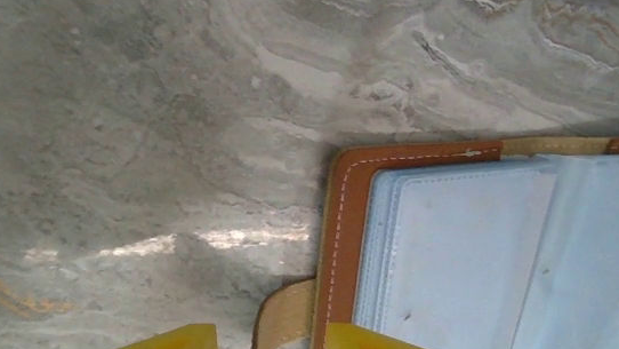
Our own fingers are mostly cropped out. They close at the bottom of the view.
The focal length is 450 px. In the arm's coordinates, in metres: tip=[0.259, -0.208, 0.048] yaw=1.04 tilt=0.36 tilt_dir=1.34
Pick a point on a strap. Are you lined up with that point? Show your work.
Strap: pixel (286, 310)
Going straight down, the gripper lands at: (227, 264)
Offset right in the image ≈ 0.017 m
Offset up in the image ≈ -0.017 m
Image right, in the arm's axes = (cos(yaw), sin(yaw)) = (cos(1.04), sin(1.04)) = (0.506, 0.862)
Image up, in the arm's axes = (-sin(yaw), cos(yaw)) = (-0.862, 0.506)
Move = offset right × image right + offset up × image up = 0.017 × (0.506, 0.862) + (-0.017) × (-0.862, 0.506) = (0.023, 0.006) m
New position = tip + move = (0.259, -0.208) + (0.023, 0.006) = (0.282, -0.202) m
Length of the move = √(0.023² + 0.006²) = 0.024 m
Lined up (within 0.02 m)? 0.024 ≥ 0.02, so no
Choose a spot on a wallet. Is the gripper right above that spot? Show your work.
Wallet: pixel (476, 252)
Going straight down, the gripper lands at: (227, 264)
Offset right in the image ≈ 0.078 m
Offset up in the image ≈ -0.004 m
Image right, in the arm's axes = (cos(yaw), sin(yaw)) = (cos(1.04), sin(1.04)) = (0.506, 0.862)
Image up, in the arm's axes = (-sin(yaw), cos(yaw)) = (-0.862, 0.506)
Move = offset right × image right + offset up × image up = 0.078 × (0.506, 0.862) + (-0.004) × (-0.862, 0.506) = (0.043, 0.065) m
New position = tip + move = (0.259, -0.208) + (0.043, 0.065) = (0.302, -0.143) m
Length of the move = √(0.043² + 0.065²) = 0.078 m
Lined up (within 0.02 m)? 0.078 ≥ 0.02, so no
